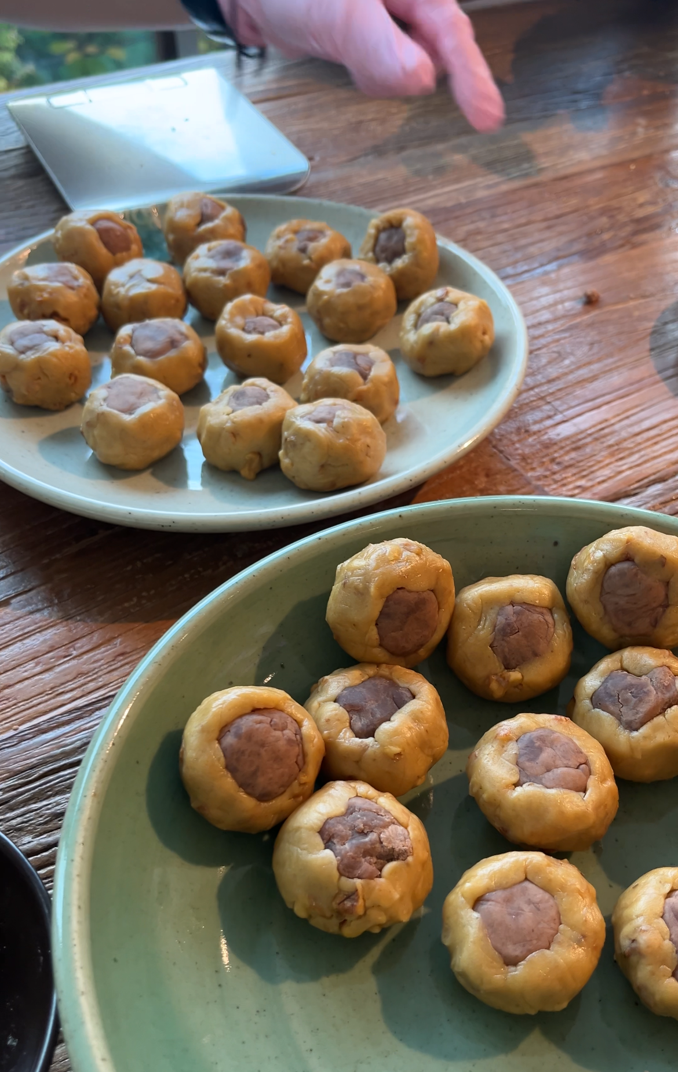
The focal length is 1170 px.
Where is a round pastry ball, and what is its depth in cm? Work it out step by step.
Position in the image: (524, 931)
Opposite edges: (479, 863), (569, 1000)
Span in the image = √((569 − 479)² + (1000 − 863)²) = 164 px
Actual span ≈ 4.0 cm
Distance from the camera = focal length × actual span ÷ span in the image = 1170 × 4.0 ÷ 164 = 28.5 cm
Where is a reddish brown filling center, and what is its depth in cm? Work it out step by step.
Position in the image: (262, 752)
Opposite edges: (256, 709), (271, 800)
Span in the image = √((271 − 256)² + (800 − 709)²) = 92 px
Actual span ≈ 2.4 cm
Distance from the camera = focal length × actual span ÷ span in the image = 1170 × 2.4 ÷ 92 = 30.5 cm
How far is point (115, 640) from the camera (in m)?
0.384
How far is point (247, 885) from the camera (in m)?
0.309
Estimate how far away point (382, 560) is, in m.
0.335
